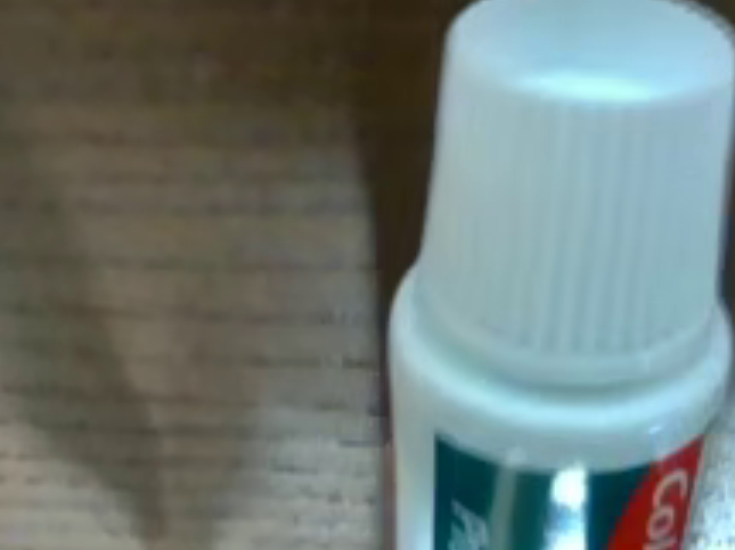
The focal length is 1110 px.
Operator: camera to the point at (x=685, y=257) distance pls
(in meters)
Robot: around 0.066 meters
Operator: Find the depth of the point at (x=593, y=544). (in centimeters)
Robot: around 7.1 centimeters
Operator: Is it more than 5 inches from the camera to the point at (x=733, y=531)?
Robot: no
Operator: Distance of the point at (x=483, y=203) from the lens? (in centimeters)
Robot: around 6.4 centimeters
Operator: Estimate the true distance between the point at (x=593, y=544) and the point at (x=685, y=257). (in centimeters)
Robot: around 1.9 centimeters
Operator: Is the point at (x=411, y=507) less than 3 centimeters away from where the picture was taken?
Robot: no
